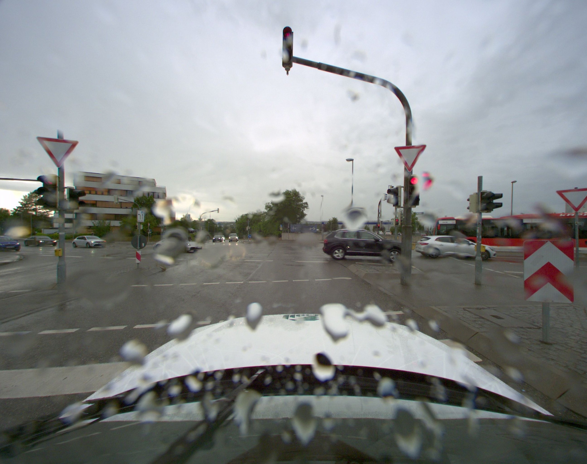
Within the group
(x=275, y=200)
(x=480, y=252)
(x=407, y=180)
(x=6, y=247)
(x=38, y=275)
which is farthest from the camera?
(x=275, y=200)

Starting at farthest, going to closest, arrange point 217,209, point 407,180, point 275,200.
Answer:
1. point 275,200
2. point 217,209
3. point 407,180

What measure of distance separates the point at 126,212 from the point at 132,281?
214ft

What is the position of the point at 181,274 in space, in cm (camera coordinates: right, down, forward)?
(-461, 171, 875)

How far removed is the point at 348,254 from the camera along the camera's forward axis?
12123mm

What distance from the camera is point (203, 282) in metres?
7.00

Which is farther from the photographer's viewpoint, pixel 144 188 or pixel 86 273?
pixel 144 188

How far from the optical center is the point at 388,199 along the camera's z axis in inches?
254

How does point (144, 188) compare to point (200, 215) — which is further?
point (144, 188)

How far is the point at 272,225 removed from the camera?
6303 centimetres

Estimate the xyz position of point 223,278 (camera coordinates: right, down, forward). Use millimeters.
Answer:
(-2580, 1629, 7610)

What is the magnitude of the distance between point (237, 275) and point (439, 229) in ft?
62.6

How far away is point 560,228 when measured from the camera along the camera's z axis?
17.7 metres

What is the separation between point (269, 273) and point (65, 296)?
17.9 ft

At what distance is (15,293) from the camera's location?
233 inches

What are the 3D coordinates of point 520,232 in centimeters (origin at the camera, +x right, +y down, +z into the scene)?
(1993, 12, 1960)

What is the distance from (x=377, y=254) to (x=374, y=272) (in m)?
4.38

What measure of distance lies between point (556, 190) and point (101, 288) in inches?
569

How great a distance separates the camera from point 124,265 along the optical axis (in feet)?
28.2

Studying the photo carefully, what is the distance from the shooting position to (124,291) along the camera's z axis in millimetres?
8460

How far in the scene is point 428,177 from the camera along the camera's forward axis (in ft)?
20.1

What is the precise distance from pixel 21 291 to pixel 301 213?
44.7 metres
